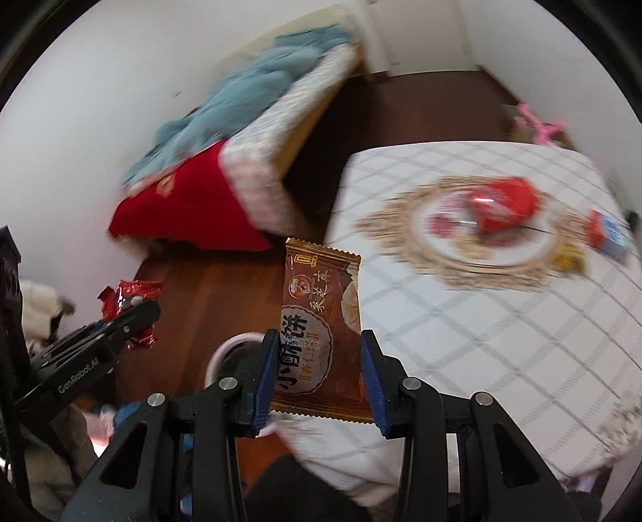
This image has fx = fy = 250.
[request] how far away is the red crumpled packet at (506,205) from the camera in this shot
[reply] roughly 231 mm
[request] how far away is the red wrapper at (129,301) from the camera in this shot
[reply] roughly 155 mm
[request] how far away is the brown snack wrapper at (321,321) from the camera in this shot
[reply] roughly 120 mm
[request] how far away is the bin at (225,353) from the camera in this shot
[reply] roughly 558 mm
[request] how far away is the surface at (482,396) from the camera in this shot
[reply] roughly 63 mm
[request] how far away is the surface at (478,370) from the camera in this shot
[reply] roughly 206 mm
